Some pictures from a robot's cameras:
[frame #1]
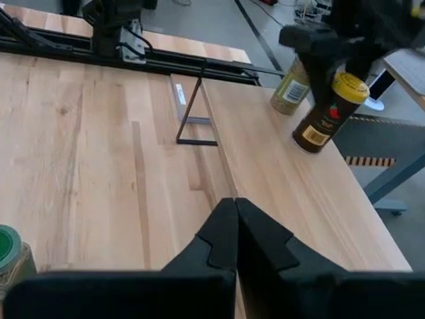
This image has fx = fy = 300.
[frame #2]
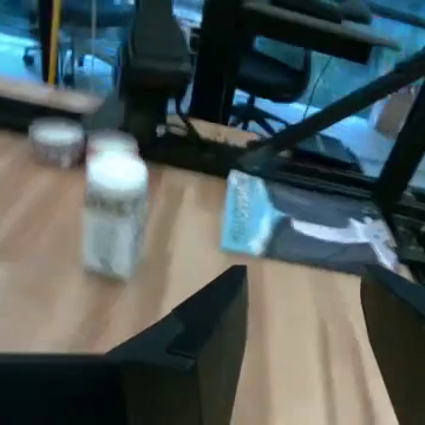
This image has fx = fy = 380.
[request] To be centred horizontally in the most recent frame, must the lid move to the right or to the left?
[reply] Right
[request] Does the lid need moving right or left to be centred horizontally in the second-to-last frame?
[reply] Left
